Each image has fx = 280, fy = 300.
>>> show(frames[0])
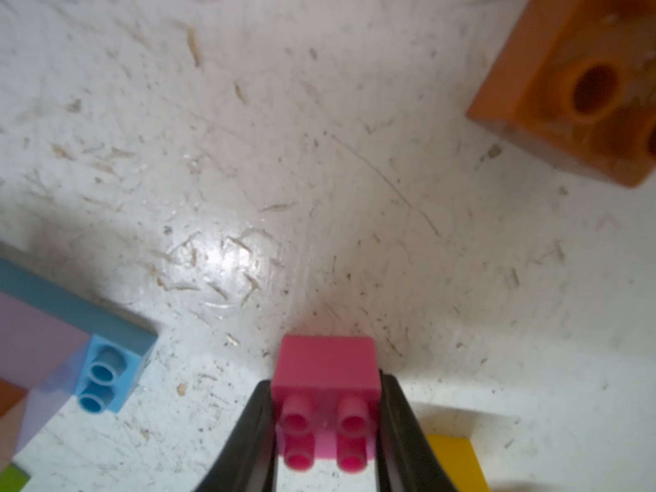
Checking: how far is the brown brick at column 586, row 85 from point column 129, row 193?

About 111 mm.

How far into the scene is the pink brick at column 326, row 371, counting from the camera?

About 83 mm.

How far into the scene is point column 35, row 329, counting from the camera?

About 76 mm.

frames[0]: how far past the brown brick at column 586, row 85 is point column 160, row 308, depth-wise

About 41 mm.

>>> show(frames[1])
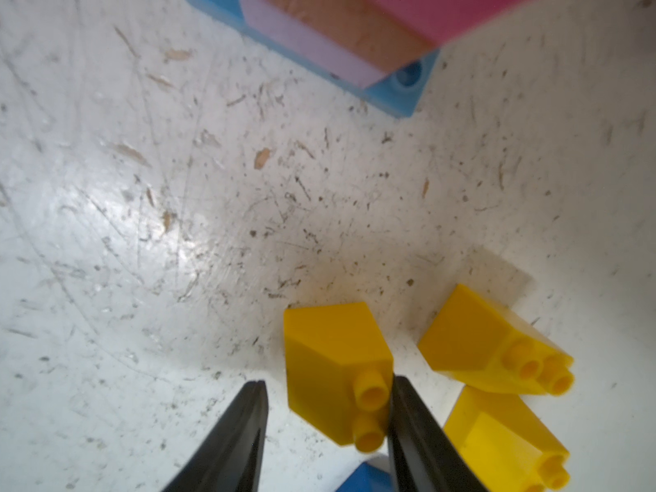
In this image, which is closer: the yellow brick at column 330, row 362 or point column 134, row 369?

The yellow brick at column 330, row 362.

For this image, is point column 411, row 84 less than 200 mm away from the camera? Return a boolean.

True

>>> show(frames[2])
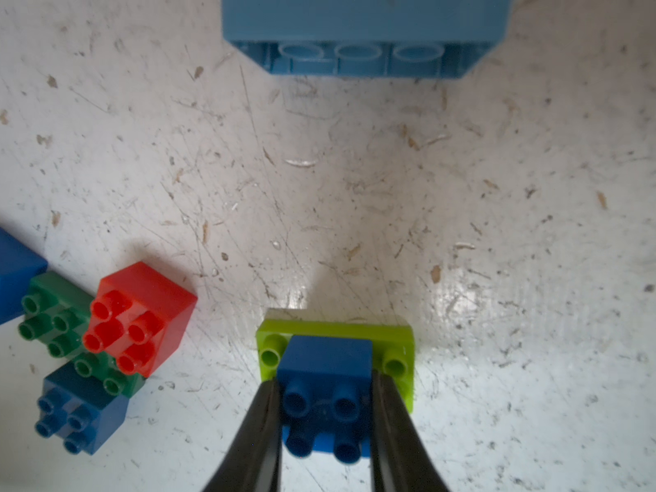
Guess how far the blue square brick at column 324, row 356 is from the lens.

About 94 mm.

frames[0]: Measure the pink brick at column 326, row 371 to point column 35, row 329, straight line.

About 84 mm.

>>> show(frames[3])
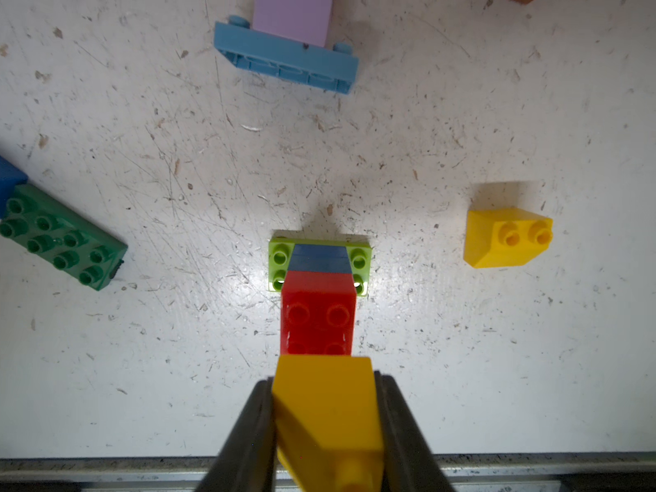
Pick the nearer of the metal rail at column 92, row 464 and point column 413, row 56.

Point column 413, row 56.

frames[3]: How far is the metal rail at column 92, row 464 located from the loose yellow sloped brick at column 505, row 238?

About 343 mm.

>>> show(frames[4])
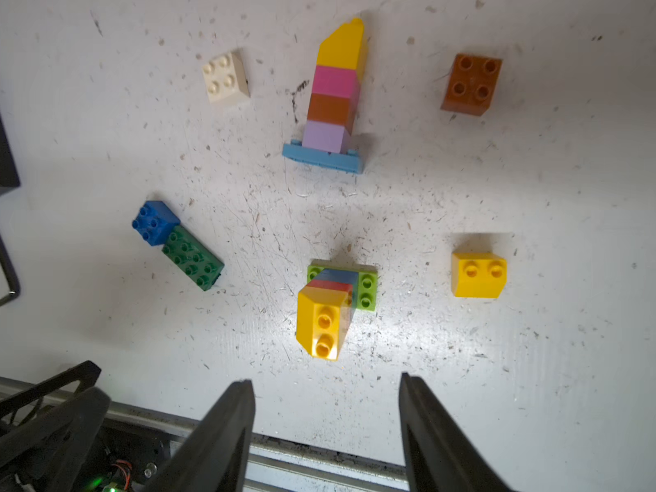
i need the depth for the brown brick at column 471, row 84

About 198 mm.

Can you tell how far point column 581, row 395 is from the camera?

About 227 mm.

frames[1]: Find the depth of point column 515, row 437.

About 120 mm.

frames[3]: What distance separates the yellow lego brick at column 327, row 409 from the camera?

About 80 mm.

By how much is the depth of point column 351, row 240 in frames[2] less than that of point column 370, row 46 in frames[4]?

118 mm.

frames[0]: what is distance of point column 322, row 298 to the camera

About 92 mm.

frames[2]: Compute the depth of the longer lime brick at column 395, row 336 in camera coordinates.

About 107 mm.

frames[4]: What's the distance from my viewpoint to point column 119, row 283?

About 310 mm.

